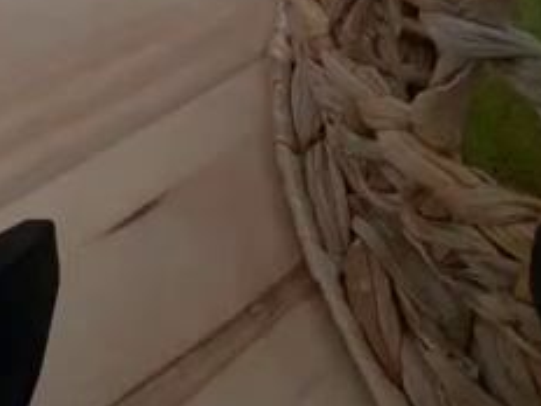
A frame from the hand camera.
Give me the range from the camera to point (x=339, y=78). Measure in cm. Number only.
14.1
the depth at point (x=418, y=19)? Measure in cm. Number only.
11.8
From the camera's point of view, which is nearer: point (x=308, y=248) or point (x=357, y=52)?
point (x=357, y=52)
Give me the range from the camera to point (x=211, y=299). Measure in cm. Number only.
20.4
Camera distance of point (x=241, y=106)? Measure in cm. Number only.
24.7
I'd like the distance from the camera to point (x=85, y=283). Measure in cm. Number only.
19.8
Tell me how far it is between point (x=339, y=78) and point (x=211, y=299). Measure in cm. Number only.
8.5
